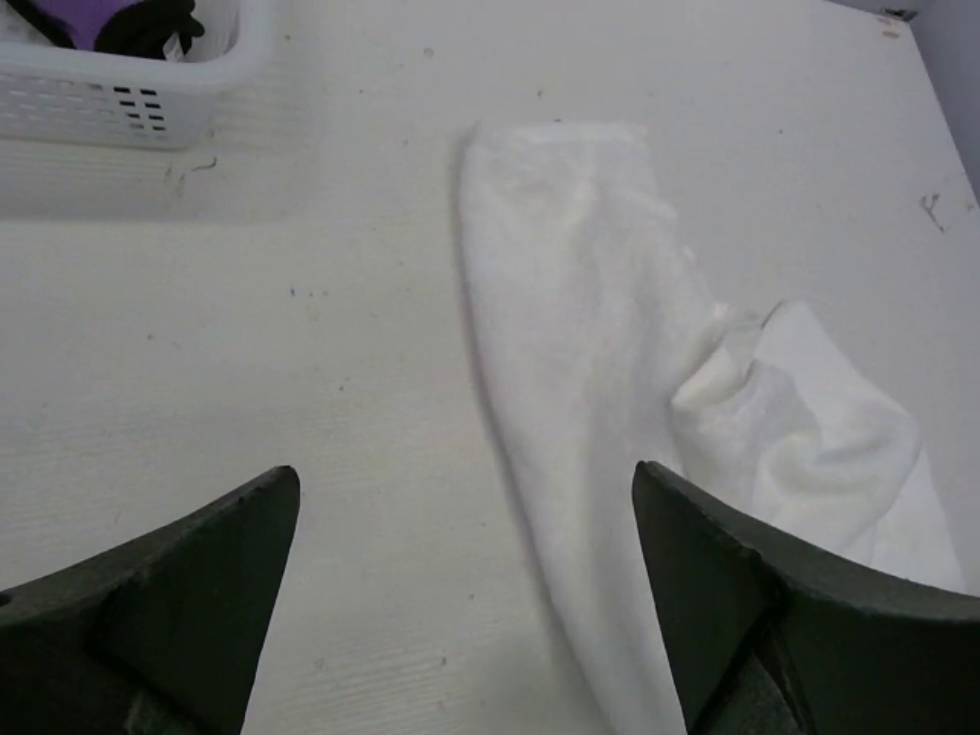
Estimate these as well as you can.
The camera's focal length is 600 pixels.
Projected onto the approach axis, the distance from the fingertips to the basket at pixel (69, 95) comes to 19 cm.
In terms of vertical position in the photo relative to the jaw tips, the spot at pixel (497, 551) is further down.
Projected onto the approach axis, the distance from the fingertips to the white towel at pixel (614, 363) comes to 20 cm.
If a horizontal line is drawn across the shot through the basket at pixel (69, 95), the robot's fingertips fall below it.
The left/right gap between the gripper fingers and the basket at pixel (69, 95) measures 18 cm left.
